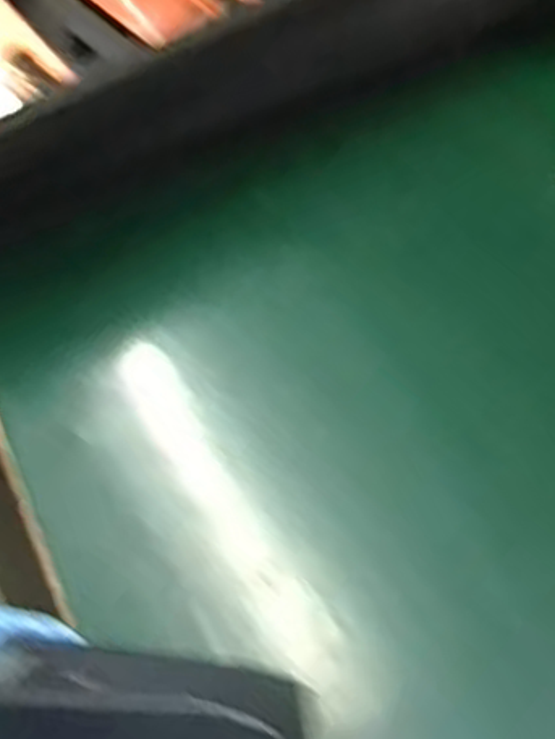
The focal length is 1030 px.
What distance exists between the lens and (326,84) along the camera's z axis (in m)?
0.67

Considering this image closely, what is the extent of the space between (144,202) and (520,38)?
27.4cm

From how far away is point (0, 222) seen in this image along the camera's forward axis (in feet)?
1.95

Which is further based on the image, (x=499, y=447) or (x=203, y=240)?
(x=499, y=447)

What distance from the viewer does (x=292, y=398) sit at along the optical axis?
940mm

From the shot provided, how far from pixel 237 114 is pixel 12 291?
0.18m

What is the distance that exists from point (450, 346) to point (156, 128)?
1.326 ft

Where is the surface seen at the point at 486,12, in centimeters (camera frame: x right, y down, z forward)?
(13.6, -23.2, 67.1)

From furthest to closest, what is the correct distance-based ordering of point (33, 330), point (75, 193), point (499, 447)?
point (499, 447), point (33, 330), point (75, 193)

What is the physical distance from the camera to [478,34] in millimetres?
678

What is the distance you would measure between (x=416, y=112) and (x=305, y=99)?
8.2 cm

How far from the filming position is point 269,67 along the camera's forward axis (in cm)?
64.6

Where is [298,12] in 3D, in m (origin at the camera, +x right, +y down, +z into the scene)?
(0.014, -0.216, 0.633)

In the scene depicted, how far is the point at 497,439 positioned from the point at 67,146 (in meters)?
0.53

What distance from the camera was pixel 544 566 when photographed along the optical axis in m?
0.97

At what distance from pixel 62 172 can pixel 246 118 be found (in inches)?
5.11

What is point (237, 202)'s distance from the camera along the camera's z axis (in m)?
0.71

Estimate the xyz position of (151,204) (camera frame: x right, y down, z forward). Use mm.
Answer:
(-80, -105, 669)

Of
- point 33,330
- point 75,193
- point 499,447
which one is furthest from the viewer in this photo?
point 499,447

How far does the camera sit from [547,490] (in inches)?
38.48

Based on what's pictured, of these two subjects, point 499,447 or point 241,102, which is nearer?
point 241,102

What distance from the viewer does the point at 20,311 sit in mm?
672

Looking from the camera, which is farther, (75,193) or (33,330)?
(33,330)
